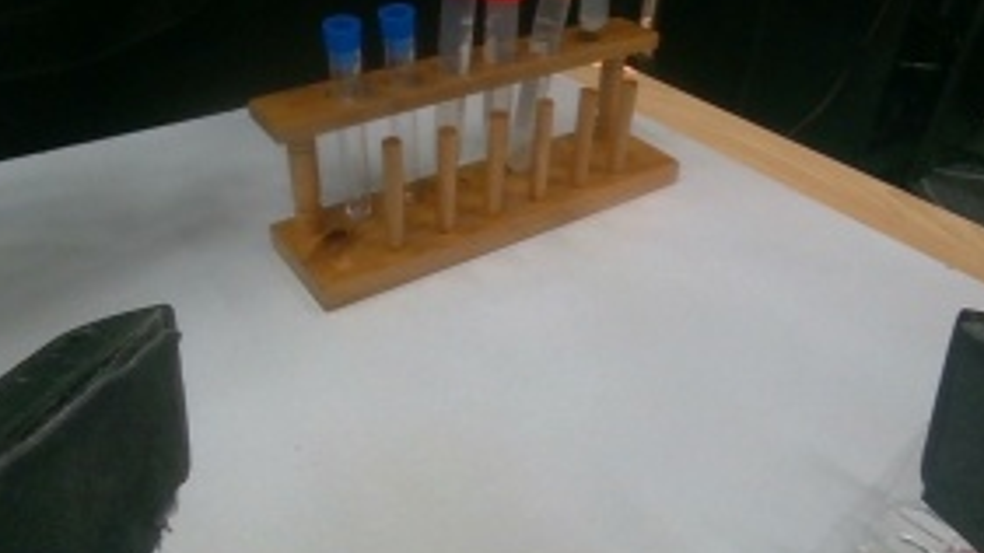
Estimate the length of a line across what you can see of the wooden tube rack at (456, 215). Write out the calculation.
Actual size ≈ 19.2 cm
Edges: (297, 201), (629, 128)
Size in the image = sqrt((629 - 297)^2 + (201 - 128)^2) = 340 px
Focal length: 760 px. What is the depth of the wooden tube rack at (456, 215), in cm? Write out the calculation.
Depth = focal length * actual size / size in the image = 760 * 19.2 / 340 = 42.9 cm
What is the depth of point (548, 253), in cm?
41.2
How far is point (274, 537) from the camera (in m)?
0.267
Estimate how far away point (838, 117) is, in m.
1.492
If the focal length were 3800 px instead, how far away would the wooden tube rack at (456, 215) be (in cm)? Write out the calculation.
Depth = focal length * actual size / size in the image = 3800 * 19.2 / 340 = 214.6 cm
